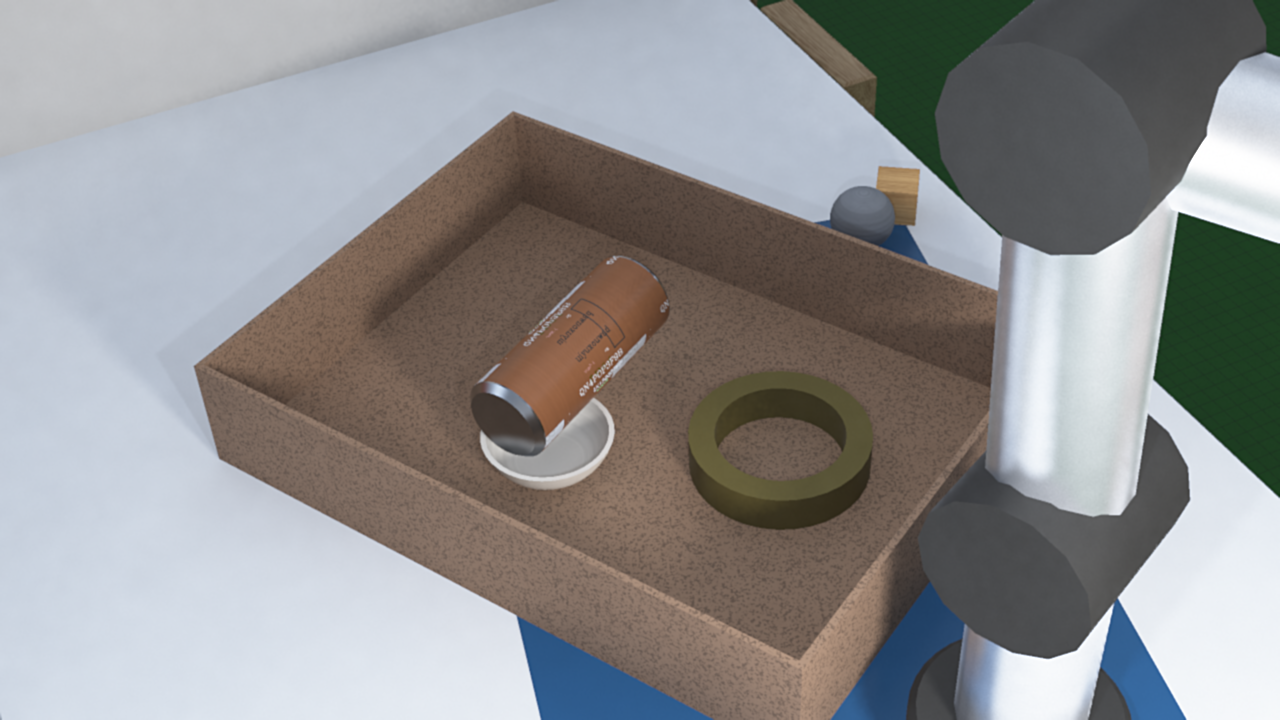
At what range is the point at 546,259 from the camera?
1184mm

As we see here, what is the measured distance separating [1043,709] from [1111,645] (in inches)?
5.59

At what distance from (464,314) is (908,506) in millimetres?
320

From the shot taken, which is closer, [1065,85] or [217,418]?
[1065,85]

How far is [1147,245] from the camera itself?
2.093 ft

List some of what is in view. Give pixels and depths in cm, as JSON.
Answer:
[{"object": "ball", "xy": [863, 214], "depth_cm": 115.4}, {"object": "cube", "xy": [900, 191], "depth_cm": 118.4}]

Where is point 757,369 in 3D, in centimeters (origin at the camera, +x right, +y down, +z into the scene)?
(7.3, 0.6, 109.6)

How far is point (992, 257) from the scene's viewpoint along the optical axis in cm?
117.5

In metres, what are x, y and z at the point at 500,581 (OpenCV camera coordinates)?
(-0.075, 0.119, 0.949)

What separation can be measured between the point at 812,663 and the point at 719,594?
12.7 cm

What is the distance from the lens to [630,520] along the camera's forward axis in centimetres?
100.6

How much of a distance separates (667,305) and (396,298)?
19.6cm

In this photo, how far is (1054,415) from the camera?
0.689 metres

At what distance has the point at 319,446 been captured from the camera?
0.978 metres

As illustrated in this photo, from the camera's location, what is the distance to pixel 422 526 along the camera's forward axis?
0.963 metres

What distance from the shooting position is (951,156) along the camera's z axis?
24.79 inches

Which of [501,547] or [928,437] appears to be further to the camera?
[928,437]

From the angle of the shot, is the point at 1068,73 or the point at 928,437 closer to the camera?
the point at 1068,73
